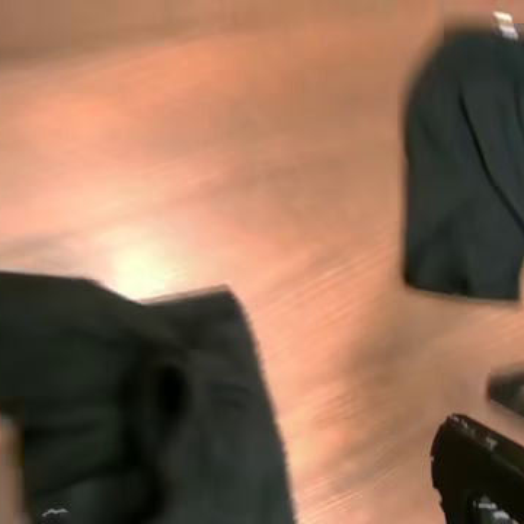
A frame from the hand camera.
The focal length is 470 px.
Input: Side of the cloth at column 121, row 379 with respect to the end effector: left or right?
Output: Left
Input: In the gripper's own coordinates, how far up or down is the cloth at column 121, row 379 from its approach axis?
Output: 14.9 centimetres down
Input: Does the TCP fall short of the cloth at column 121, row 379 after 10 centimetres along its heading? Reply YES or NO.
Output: YES
